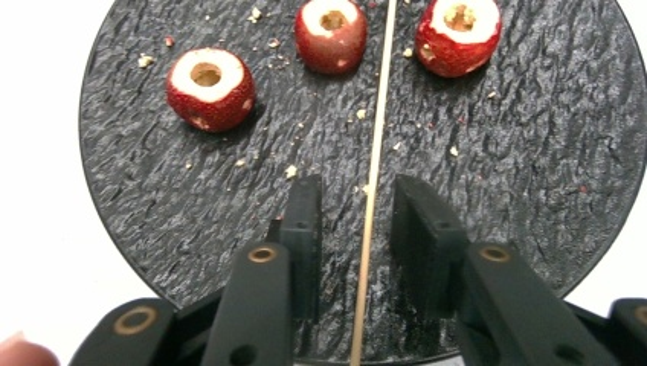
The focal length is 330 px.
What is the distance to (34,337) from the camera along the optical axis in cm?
12.3

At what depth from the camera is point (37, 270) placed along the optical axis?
131 mm

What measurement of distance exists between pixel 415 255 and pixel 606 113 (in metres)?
0.096

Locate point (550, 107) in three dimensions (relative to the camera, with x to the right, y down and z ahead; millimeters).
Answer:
(85, -28, 123)

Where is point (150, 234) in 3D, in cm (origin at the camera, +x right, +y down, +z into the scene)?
(-5.8, 1.7, 11.1)

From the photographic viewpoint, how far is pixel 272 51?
143mm

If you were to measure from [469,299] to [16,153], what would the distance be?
18.9 centimetres

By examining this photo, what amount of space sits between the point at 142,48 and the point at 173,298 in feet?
0.336

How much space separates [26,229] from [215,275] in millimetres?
93

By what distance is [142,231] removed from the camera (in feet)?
0.364

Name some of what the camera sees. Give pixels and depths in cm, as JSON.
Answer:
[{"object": "thin wooden skewer", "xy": [380, 115], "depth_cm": 13.1}]

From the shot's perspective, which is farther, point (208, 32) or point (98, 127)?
point (208, 32)

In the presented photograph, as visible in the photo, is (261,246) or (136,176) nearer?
(261,246)

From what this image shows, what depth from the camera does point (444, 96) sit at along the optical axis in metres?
0.132

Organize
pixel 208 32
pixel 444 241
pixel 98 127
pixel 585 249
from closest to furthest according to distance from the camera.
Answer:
pixel 444 241
pixel 585 249
pixel 98 127
pixel 208 32

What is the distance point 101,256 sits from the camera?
0.428 ft

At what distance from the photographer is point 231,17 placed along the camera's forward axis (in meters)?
0.146

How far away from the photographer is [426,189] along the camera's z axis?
88 millimetres
